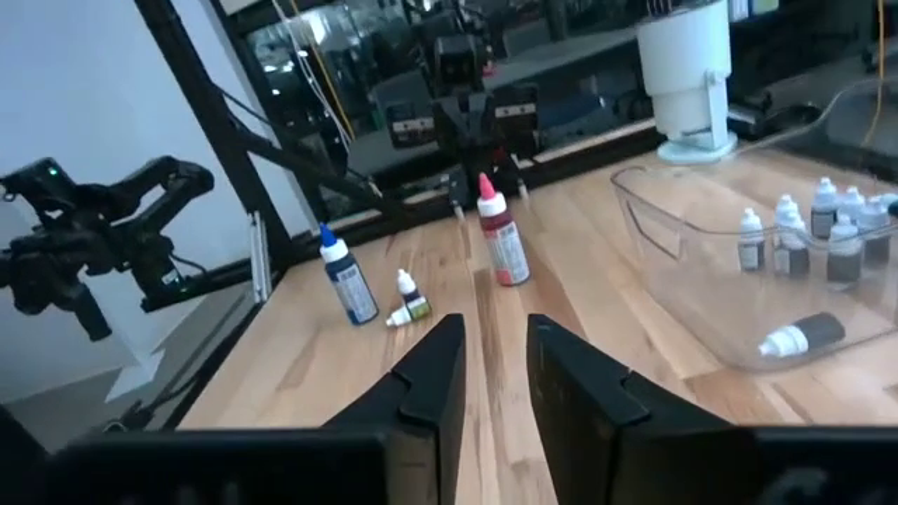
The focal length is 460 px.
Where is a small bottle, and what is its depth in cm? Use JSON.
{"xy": [341, 267], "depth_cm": 49.3}
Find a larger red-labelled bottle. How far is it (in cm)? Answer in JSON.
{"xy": [497, 223], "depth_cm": 45.9}
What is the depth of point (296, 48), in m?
2.732
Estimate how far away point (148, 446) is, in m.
0.035
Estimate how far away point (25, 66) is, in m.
1.957
